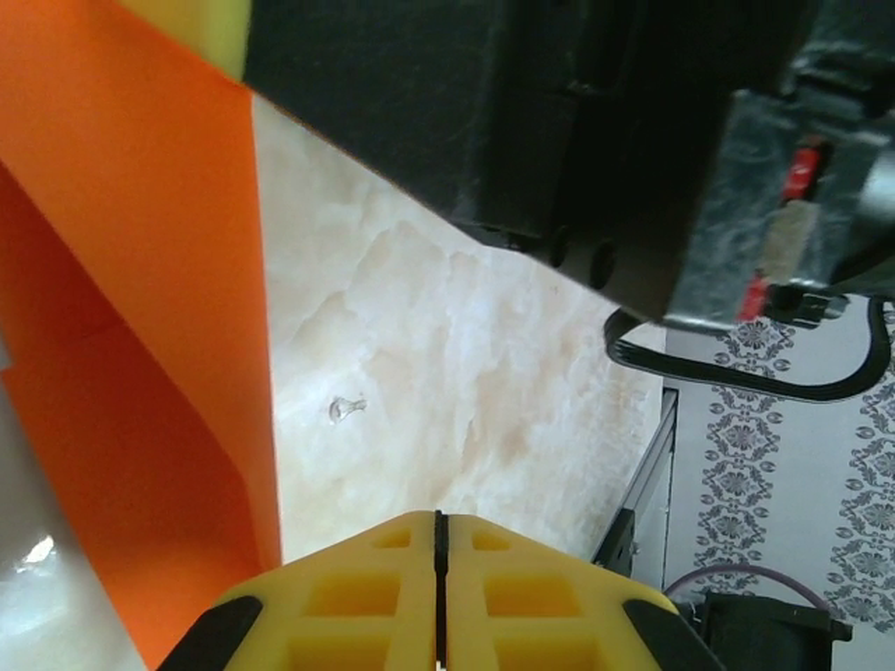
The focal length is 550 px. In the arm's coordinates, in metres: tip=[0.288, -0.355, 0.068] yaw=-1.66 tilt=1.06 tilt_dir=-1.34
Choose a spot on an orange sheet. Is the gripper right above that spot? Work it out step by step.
Orange sheet: pixel (134, 320)
Where the gripper would land: (244, 476)
Gap right in the image: about -0.021 m
Gap up in the image: about 0.037 m
Image right, in the arm's axes = (cos(yaw), sin(yaw)) = (cos(-1.66), sin(-1.66)) = (-0.089, -0.996)
Image up, in the arm's axes = (-sin(yaw), cos(yaw)) = (0.996, -0.089)
Move = gap right * image right + gap up * image up = -0.021 * (-0.089, -0.996) + 0.037 * (0.996, -0.089) = (0.039, 0.018) m
New position = tip + move = (0.288, -0.355) + (0.039, 0.018) = (0.327, -0.337) m
Length of the move = sqrt(0.039^2 + 0.018^2) = 0.043 m
Lined up (within 0.02 m)? 0.043 >= 0.02, so no
